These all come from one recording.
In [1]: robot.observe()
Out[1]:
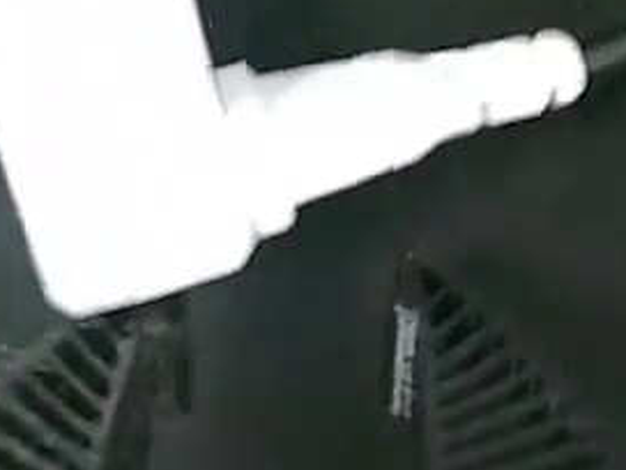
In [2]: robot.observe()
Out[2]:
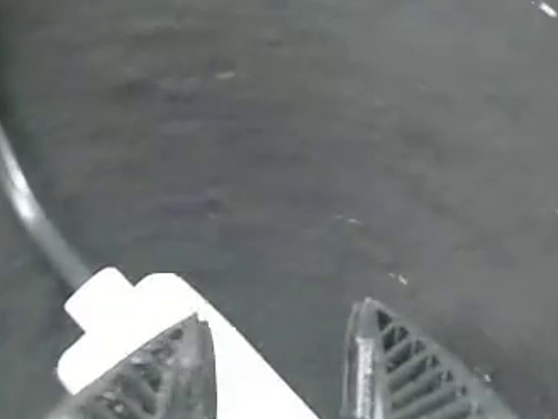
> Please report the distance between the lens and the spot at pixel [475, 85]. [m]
0.169 metres, roughly.
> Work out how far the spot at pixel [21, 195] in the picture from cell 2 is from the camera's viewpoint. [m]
Looks like 0.163 metres.
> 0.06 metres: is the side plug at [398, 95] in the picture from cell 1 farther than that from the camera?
yep
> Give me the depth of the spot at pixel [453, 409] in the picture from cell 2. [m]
Its depth is about 0.105 metres.
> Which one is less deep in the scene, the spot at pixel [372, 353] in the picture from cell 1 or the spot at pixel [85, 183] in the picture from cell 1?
The spot at pixel [85, 183] in the picture from cell 1 is nearer.
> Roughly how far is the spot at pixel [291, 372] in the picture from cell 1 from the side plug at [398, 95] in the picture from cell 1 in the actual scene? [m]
About 0.047 metres apart.
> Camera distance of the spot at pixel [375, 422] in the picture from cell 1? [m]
That's 0.142 metres.
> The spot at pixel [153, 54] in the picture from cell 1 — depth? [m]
Maybe 0.097 metres.
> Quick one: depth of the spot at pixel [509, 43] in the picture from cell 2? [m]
Estimated at 0.170 metres.
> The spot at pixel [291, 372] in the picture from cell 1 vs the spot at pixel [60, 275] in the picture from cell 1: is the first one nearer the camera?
nope
